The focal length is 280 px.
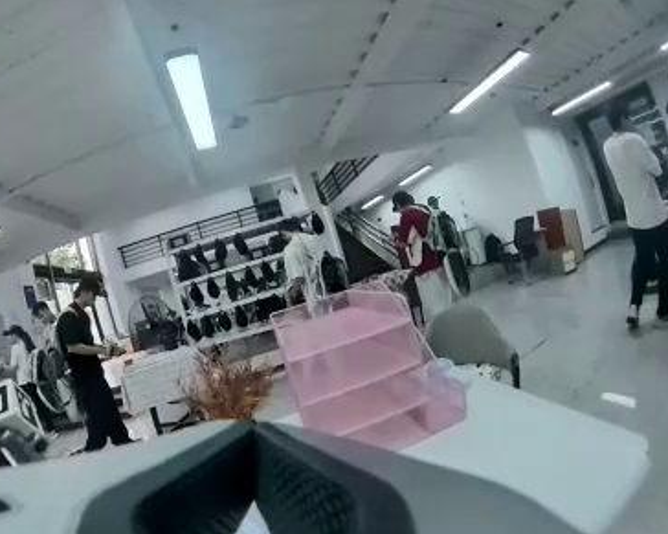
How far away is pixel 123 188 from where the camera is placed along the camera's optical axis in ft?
9.14

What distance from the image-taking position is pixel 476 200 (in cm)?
519.8

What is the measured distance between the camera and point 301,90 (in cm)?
257.0

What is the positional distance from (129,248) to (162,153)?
381.7 cm

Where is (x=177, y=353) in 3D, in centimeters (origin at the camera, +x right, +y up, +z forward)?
(-134.1, -75.3, 207.4)

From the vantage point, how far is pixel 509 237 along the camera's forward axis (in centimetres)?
486.7

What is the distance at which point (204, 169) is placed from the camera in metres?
3.36

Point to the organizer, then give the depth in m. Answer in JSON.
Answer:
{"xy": [356, 364], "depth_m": 0.449}

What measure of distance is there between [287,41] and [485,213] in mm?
4579

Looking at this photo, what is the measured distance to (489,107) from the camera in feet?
13.76

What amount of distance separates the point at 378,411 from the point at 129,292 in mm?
6470

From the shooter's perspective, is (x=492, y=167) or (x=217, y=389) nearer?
(x=217, y=389)

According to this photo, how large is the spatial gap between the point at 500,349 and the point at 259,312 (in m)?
2.63

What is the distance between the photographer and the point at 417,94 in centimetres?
336.1

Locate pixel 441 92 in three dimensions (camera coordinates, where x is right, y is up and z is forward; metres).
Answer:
(1.506, 2.295, 3.466)

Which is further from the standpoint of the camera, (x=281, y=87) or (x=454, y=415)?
(x=281, y=87)

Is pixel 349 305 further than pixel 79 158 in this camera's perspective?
No

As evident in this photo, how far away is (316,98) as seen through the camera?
9.135 ft
